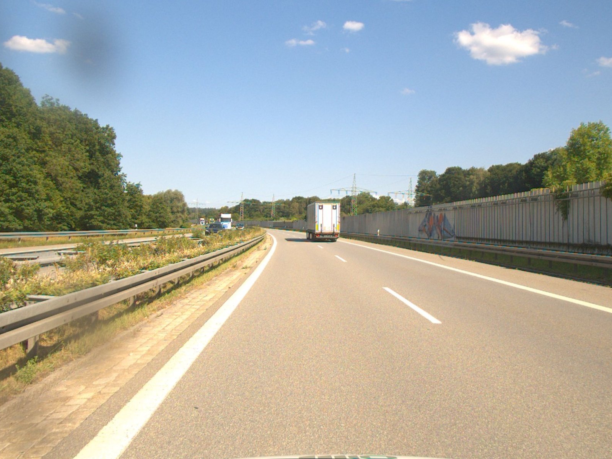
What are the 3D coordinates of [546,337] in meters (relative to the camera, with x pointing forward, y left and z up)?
(8.62, -3.36, -1.45)

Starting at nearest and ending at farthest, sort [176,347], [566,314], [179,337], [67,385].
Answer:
[67,385], [176,347], [179,337], [566,314]

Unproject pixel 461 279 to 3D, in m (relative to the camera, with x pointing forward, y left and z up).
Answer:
(17.90, -4.52, -1.39)

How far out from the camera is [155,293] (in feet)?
40.5

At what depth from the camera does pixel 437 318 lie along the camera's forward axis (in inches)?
403

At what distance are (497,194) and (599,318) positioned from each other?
76.1ft

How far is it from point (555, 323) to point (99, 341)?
22.6 feet

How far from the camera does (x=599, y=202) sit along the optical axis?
22189 mm

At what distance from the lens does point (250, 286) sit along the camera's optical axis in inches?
633

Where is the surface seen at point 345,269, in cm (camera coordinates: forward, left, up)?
(2208, -143, -137)

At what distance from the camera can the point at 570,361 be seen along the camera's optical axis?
711 centimetres

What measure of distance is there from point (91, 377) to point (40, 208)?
65.2m

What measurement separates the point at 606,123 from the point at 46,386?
2945 cm

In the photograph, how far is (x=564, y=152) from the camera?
96.9ft

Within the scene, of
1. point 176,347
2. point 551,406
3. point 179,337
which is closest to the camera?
point 551,406

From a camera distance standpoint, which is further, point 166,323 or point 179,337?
point 166,323

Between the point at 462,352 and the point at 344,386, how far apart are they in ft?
7.47

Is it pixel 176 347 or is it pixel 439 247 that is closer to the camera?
pixel 176 347

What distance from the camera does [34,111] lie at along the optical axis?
80.4 meters

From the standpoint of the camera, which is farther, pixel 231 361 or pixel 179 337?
pixel 179 337

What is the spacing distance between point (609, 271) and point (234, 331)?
1353 centimetres

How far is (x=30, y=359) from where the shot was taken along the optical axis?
6422 millimetres

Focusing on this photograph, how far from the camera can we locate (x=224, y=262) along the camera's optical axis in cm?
2219
